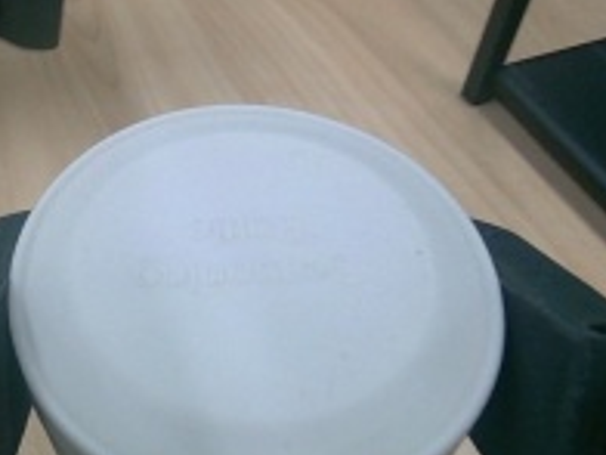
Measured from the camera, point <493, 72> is 0.40 metres away.
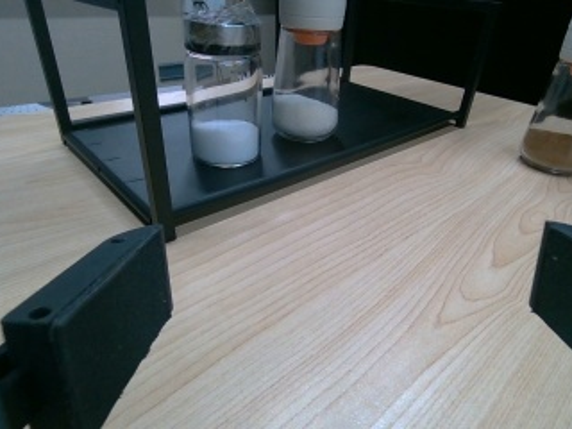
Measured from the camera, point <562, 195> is 0.35 metres away.
